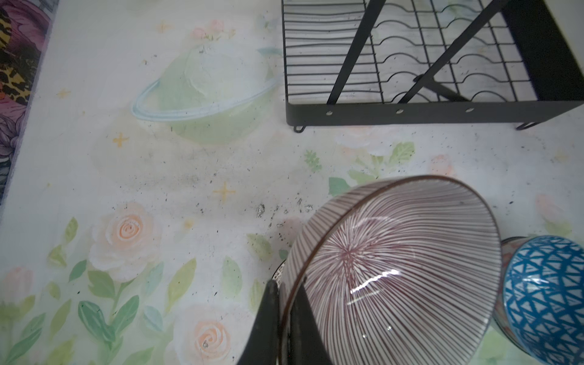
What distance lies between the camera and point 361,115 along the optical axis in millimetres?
282

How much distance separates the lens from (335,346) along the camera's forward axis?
0.111m

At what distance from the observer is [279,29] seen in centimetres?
38.5

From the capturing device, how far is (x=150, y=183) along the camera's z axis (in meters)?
0.305

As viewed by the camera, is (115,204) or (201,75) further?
(201,75)

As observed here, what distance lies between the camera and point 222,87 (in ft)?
1.148

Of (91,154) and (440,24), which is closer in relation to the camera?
(91,154)

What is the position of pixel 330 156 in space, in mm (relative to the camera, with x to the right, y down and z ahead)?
(71, -29, 321)

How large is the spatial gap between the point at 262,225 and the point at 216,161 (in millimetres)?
116

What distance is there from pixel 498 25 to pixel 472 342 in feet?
1.677

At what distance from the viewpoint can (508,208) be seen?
304 mm

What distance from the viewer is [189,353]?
0.251m

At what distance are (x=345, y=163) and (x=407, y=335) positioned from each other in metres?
0.228

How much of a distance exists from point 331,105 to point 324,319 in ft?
0.718

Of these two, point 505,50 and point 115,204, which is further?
point 505,50

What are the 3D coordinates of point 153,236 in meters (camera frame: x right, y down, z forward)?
(-0.183, 0.079, 0.285)

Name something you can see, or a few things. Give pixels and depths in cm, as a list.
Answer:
- striped bowl (394, 268): 12.7 cm

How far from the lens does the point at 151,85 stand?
0.349 meters
